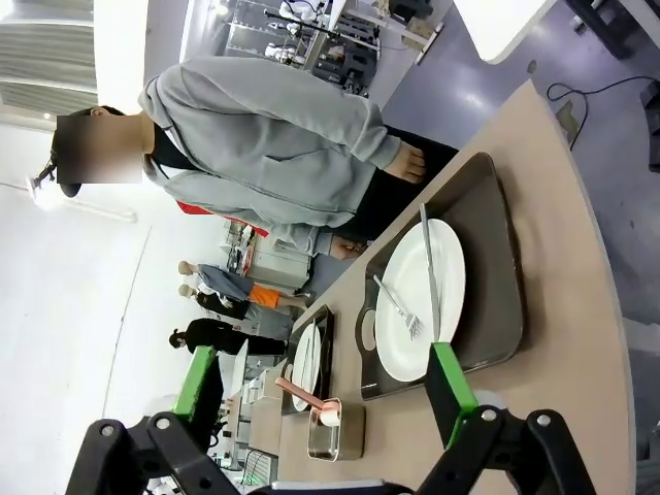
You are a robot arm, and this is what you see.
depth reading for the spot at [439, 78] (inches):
85.3
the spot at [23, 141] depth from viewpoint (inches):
136.3
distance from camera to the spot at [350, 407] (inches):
26.1
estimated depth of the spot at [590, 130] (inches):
41.8
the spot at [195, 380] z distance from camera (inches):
4.5
